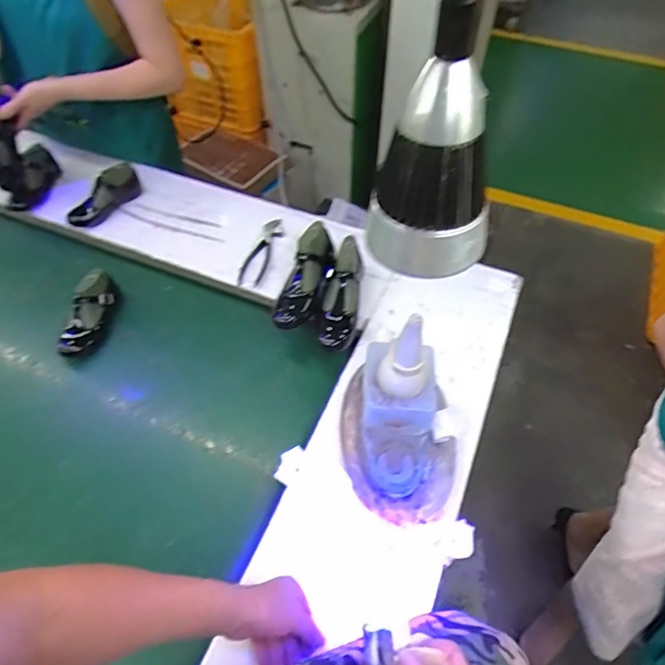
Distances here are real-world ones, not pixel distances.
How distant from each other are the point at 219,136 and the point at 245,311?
0.88m

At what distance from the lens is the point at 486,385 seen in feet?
2.82

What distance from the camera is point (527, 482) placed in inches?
59.74

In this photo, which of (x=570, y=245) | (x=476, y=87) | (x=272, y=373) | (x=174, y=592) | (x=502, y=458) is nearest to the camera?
(x=476, y=87)

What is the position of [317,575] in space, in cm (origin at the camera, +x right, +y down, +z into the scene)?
(-2.1, 33.4, 68.5)

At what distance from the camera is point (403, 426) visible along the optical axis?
0.75 metres

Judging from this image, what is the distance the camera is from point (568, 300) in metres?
2.02

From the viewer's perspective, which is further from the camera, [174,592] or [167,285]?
[167,285]

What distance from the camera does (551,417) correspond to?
166.9 centimetres

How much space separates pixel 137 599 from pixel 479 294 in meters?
0.77

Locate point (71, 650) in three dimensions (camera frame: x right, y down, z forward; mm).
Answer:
(-226, 276, 431)

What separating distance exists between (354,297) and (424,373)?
264 millimetres

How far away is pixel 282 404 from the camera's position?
967 mm

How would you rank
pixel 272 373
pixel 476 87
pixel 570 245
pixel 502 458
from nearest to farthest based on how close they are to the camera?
pixel 476 87 < pixel 272 373 < pixel 502 458 < pixel 570 245

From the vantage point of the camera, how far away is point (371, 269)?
99.8cm

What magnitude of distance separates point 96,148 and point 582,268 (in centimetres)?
184.2

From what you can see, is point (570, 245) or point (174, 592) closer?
point (174, 592)

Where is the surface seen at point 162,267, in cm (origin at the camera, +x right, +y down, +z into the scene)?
(-37.3, -14.2, 108.8)

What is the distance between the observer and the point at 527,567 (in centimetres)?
138.7

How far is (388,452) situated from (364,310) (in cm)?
30.4

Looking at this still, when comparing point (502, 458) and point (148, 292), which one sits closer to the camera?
point (148, 292)

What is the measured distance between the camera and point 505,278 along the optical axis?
99.9 centimetres

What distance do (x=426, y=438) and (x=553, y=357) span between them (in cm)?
134.5
